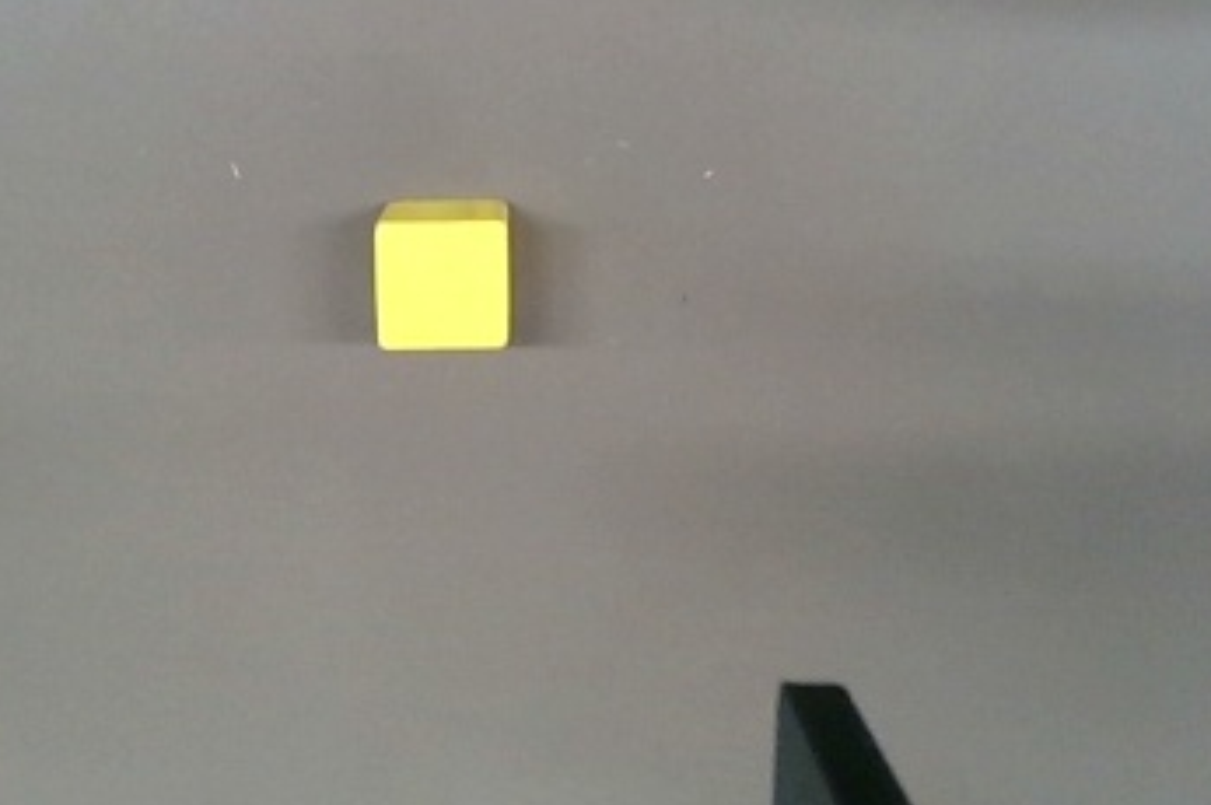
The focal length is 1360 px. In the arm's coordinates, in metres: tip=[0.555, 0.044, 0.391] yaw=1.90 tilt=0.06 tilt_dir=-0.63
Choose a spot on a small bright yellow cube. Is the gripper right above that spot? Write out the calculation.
Small bright yellow cube: pixel (439, 250)
Spot straight below the gripper: (491, 240)
Offset right in the picture ≈ -0.019 m
Offset up in the picture ≈ -0.004 m
Picture right, in the arm's axes = (cos(yaw), sin(yaw)) = (cos(1.90), sin(1.90)) = (-0.323, 0.946)
Picture up, in the arm's axes = (-sin(yaw), cos(yaw)) = (-0.946, -0.323)
Move = offset right × picture right + offset up × picture up = -0.019 × (-0.323, 0.946) + (-0.004) × (-0.946, -0.323) = (0.010, -0.017) m
New position = tip + move = (0.555, 0.044) + (0.010, -0.017) = (0.565, 0.027) m
Distance to move = √(0.010² + (-0.017)²) = 0.01972 m
Lined up (within 0.02 m)? 0.01972 < 0.02, so yes
